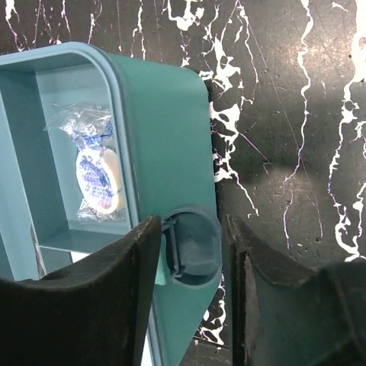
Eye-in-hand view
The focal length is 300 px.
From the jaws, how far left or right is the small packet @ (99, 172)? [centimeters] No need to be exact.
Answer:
5 to the left
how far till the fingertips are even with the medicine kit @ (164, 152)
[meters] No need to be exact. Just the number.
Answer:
0.05
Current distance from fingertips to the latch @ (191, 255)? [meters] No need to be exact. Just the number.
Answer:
0.04
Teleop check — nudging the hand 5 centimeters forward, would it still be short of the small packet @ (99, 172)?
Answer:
No.
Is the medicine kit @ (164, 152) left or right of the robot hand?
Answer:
left
